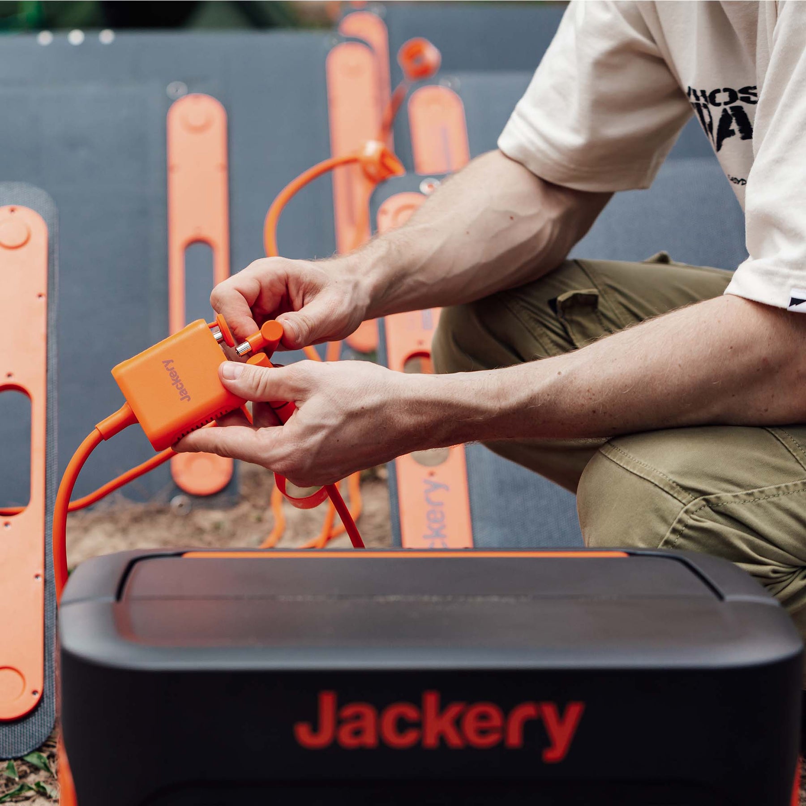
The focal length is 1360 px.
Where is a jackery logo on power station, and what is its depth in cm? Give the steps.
Pixel: (441, 725)
Edge pixels: (296, 725), (576, 727)
Span in the image = √((576 − 296)² + (727 − 725)²) = 280 px
True span ≈ 17.2 cm
Distance from the camera = focal length × true span ÷ span in the image = 1360 × 17.2 ÷ 280 = 83.5 cm
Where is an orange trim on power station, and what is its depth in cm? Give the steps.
Pixel: (401, 555)
Edge pixels: (182, 555), (627, 555)
Span in the image = 627 − 182 = 445 px
True span ≈ 30.2 cm
Distance from the camera = focal length × true span ÷ span in the image = 1360 × 30.2 ÷ 445 = 92.3 cm
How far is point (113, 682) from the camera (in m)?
0.823
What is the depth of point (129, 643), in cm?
83.0
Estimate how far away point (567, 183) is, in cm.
133.2
